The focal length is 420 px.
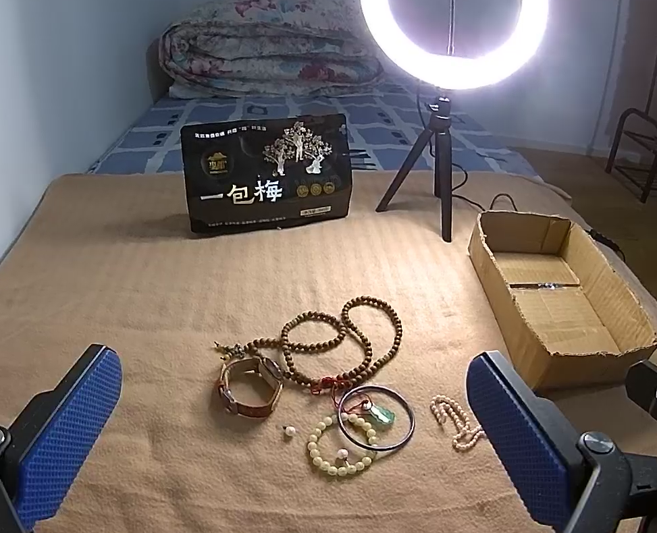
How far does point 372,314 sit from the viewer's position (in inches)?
18.43

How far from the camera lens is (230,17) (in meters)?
1.05

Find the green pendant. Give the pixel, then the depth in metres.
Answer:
(381, 414), 0.358 metres

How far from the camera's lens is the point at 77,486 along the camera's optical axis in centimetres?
26.5

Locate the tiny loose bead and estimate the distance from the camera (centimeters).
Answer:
(289, 433), 33.6 centimeters

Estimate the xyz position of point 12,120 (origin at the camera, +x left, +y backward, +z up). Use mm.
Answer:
(490, -481, 221)

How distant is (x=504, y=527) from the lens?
0.27 meters

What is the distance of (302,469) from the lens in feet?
1.03

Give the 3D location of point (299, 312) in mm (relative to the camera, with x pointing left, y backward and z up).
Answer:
(32, -464, -51)

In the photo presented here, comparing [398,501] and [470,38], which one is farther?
[470,38]

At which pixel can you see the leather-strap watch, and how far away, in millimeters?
[248,387], 375 millimeters

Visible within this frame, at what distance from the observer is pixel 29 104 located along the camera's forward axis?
52.3 cm

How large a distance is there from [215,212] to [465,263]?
354mm

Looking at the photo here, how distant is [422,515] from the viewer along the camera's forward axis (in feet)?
0.93

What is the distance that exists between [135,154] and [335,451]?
2.527 feet

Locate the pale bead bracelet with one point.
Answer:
(342, 457)

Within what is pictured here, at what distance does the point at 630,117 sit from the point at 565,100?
1.348 feet

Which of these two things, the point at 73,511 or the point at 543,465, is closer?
the point at 543,465

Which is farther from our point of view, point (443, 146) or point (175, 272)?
point (443, 146)

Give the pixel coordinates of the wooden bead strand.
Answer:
(343, 341)

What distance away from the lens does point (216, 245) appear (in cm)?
55.2

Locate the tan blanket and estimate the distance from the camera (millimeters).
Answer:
(154, 280), 481 millimeters

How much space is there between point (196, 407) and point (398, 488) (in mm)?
190
